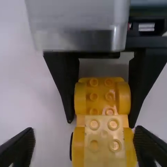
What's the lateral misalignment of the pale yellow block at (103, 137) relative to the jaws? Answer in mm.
Right: 16mm
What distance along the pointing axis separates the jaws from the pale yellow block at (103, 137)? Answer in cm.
0.9cm
